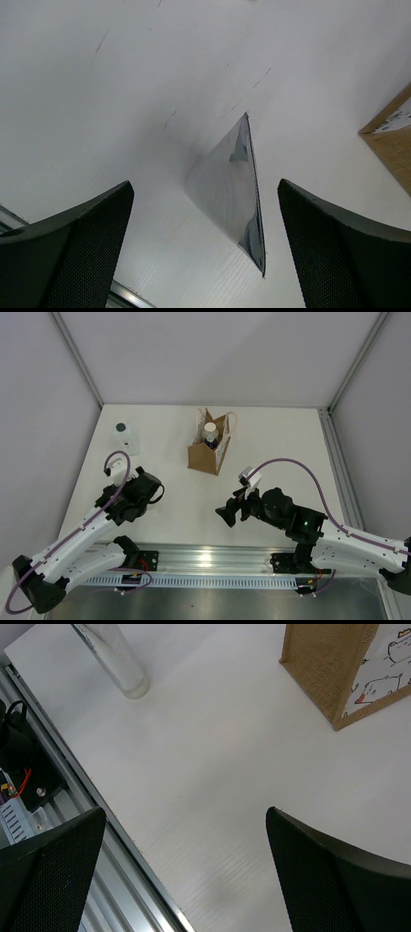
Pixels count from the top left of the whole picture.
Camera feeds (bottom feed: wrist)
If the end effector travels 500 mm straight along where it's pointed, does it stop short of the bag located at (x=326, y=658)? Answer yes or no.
No.

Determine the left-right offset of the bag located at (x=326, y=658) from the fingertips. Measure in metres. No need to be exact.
Measured sideways from the fingers, the position of the bag located at (x=326, y=658) is 0.16 m right.

